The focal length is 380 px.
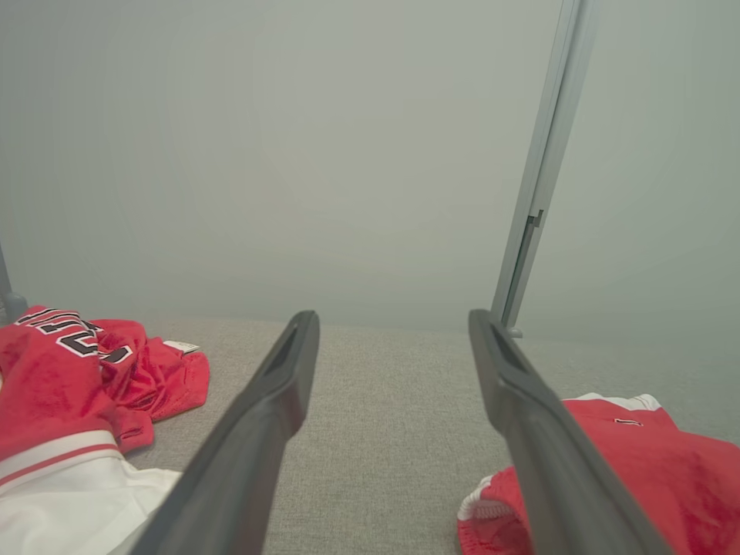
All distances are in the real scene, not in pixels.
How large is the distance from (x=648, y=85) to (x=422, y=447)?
29.33 inches

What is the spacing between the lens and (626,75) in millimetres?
631

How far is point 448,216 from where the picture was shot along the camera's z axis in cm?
71.3

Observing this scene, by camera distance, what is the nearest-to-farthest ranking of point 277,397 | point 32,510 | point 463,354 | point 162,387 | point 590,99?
1. point 277,397
2. point 32,510
3. point 162,387
4. point 463,354
5. point 590,99

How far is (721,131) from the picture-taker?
2.141 feet

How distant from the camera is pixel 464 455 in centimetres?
27.8

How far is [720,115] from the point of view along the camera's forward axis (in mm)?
644

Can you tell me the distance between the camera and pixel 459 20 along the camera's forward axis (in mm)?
606

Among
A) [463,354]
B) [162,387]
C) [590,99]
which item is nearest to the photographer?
[162,387]

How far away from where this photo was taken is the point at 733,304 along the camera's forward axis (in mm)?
775

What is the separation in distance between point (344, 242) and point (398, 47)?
0.337 metres

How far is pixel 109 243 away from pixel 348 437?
0.660m

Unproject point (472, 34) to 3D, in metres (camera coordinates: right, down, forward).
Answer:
(0.166, -0.396, 0.612)

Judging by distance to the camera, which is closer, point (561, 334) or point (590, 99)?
point (590, 99)

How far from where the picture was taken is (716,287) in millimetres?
761

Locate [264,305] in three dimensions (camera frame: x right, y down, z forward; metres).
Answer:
(-0.208, 0.056, 0.770)

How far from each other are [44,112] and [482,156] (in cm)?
73.6

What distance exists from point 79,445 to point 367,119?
59.0 cm

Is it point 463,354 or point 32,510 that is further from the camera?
point 463,354

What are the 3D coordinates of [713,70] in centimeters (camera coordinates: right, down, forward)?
(61.4, -37.4, 61.9)

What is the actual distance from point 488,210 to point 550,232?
0.468 feet

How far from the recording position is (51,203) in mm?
701
